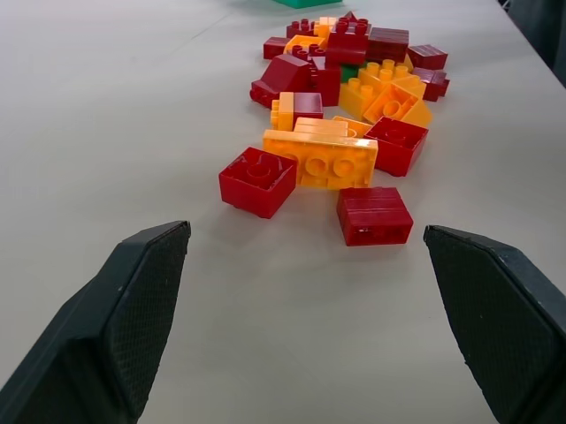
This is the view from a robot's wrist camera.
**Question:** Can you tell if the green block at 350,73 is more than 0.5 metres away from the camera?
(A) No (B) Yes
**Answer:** A

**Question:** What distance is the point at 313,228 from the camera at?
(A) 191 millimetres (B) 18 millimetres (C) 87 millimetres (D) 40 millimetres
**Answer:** A

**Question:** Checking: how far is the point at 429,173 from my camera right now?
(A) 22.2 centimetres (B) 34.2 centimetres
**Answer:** A

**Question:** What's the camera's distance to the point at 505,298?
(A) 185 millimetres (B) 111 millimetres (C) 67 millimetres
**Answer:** C

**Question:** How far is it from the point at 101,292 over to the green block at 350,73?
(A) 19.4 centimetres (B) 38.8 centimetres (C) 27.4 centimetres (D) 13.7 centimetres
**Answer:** C

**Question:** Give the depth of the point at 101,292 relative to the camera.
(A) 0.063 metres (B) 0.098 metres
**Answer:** A

